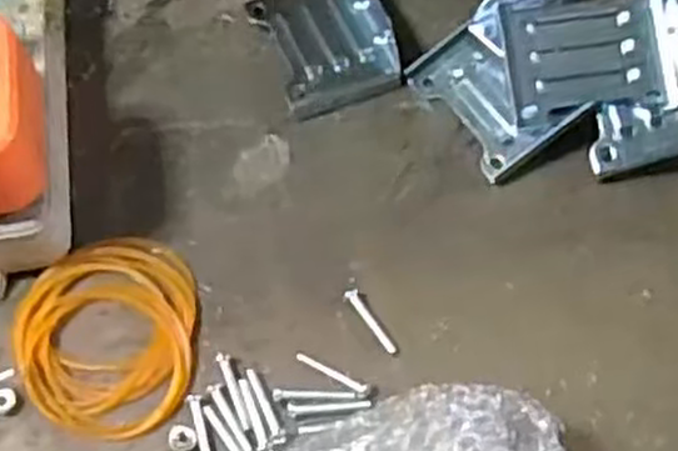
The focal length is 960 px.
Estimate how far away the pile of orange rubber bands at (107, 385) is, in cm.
32.8
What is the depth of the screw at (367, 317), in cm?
33.1
